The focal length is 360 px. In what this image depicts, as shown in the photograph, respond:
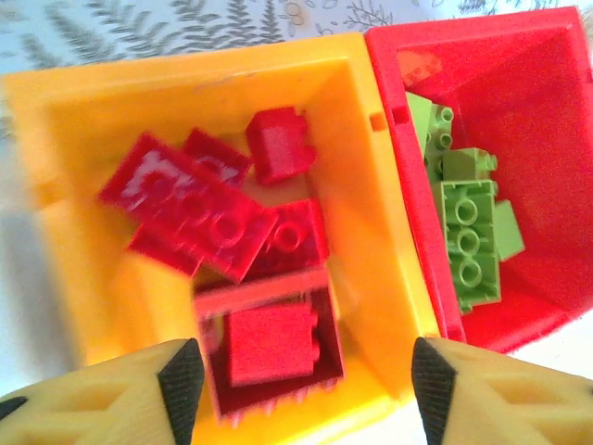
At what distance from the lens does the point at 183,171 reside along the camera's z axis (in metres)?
0.143

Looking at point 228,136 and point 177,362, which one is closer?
point 177,362

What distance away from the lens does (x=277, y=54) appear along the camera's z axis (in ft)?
0.409

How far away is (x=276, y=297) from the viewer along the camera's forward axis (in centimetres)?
16.6

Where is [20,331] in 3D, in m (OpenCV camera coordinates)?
(-0.128, 0.050, 0.163)

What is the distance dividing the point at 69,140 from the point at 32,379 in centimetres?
11.9

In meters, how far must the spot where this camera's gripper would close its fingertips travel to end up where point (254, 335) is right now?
0.072

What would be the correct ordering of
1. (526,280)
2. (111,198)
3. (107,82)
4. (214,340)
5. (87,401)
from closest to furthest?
(87,401) → (107,82) → (111,198) → (214,340) → (526,280)

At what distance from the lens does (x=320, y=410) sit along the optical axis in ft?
0.559

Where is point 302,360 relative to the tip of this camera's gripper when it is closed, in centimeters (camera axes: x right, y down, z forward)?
(0.0, 2.9, 7.3)

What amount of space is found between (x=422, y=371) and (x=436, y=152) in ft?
0.541

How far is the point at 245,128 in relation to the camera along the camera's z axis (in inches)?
7.08

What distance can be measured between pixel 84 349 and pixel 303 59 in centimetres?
11.6

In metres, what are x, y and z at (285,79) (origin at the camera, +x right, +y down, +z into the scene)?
(-0.005, -0.054, 0.134)

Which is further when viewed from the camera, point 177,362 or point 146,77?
point 146,77

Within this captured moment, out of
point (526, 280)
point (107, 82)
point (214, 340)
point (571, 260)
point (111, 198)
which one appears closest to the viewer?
point (107, 82)

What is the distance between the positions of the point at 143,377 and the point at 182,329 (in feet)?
0.391

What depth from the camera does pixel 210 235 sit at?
5.83 inches

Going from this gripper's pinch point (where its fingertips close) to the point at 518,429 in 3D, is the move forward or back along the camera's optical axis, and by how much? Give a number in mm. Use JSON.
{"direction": "back", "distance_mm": 41}

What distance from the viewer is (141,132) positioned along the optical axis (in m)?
0.143

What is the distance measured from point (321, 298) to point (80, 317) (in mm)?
108

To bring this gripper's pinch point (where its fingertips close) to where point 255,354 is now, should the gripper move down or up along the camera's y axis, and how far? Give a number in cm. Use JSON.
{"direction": "down", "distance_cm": 2.4}

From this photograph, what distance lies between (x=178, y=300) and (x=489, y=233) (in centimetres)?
16.5

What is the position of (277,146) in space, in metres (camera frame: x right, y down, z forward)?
(-0.010, -0.035, 0.167)

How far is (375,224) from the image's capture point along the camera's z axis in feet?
0.466

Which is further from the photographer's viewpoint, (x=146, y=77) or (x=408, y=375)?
(x=408, y=375)

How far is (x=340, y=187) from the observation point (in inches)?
6.29
